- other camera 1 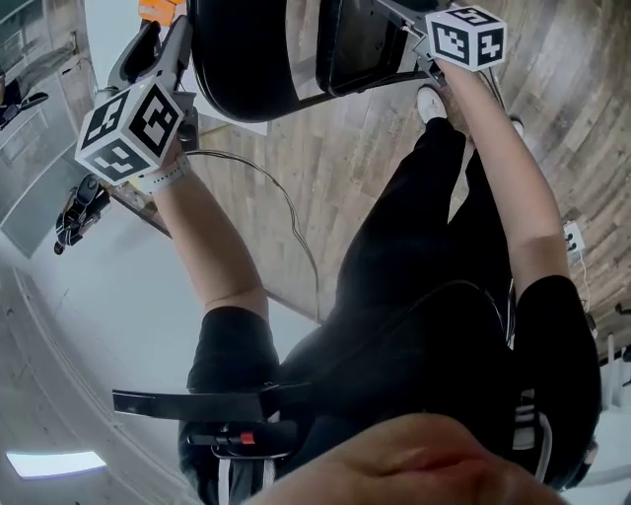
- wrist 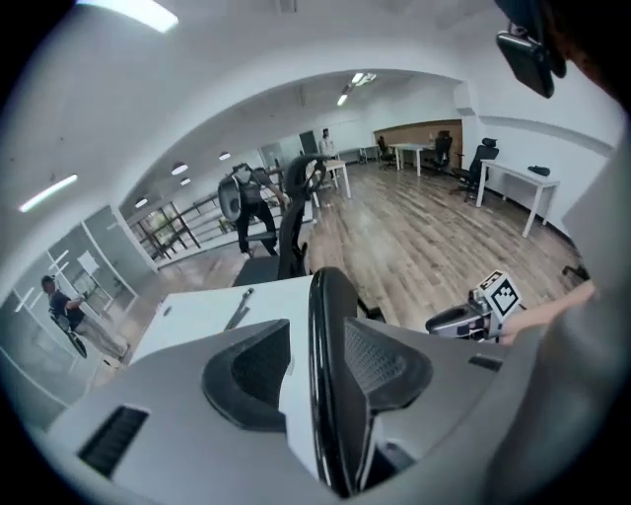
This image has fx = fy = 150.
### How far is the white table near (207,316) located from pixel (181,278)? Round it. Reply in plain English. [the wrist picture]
They're about 303 cm apart.

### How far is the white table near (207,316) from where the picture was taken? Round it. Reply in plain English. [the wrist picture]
It's roughly 46 cm from the lens.

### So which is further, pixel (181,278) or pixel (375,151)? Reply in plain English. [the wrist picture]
Pixel (375,151) is further away.

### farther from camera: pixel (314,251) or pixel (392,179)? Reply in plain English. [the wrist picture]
Pixel (392,179) is the farther one.

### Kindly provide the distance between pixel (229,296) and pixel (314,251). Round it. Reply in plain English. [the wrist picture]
I get 140 cm.

